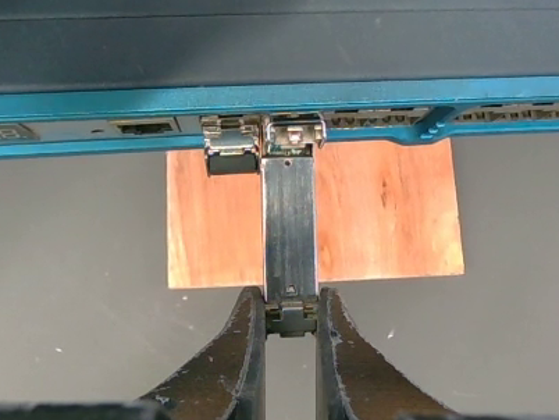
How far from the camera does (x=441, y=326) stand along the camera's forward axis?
409 mm

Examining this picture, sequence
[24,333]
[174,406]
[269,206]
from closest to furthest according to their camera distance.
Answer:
[174,406], [269,206], [24,333]

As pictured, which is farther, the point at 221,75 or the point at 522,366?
the point at 522,366

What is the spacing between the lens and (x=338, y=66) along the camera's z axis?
0.387 feet

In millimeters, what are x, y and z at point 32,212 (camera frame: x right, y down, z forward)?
(-178, 2, 402)

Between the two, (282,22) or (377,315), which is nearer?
(282,22)

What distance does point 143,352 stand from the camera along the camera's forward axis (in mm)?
390

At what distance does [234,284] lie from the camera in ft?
1.31

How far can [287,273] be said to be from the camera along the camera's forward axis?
135 millimetres

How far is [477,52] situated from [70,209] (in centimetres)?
34.7

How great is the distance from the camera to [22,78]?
4.47 inches

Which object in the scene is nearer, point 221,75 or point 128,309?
point 221,75

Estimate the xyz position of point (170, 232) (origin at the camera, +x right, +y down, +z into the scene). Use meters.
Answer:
(-0.079, 0.017, 0.402)

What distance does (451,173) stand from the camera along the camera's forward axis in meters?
0.43

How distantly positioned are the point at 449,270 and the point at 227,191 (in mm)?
180

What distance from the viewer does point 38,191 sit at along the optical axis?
40.5 cm

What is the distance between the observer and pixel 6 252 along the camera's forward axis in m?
0.40

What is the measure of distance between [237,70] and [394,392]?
0.07 meters

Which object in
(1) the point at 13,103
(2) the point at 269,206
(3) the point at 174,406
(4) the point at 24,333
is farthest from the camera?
(4) the point at 24,333

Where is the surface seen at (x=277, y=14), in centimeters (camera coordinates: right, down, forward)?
(0.0, -4.2, 11.9)

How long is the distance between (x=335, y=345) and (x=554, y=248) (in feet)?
1.27

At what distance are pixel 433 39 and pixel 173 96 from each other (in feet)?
0.19

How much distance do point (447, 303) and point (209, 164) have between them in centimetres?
32.0
